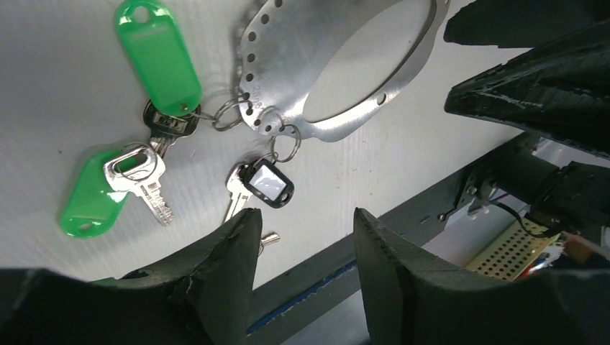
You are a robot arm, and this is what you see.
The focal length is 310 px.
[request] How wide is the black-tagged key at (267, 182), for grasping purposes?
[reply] 2.2 cm
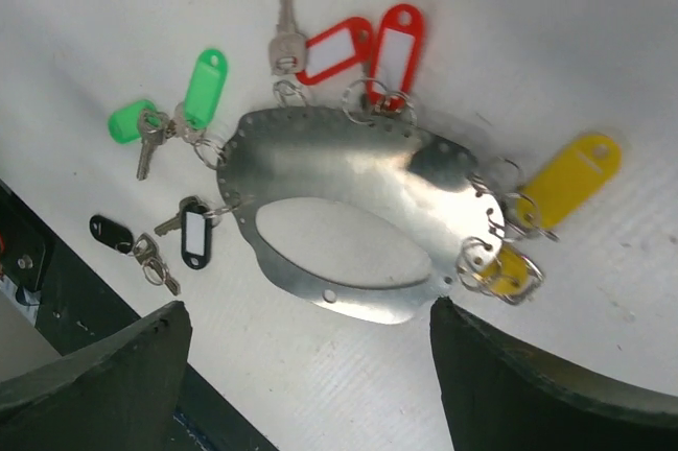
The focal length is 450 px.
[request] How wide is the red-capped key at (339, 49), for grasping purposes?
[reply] 2.2 cm
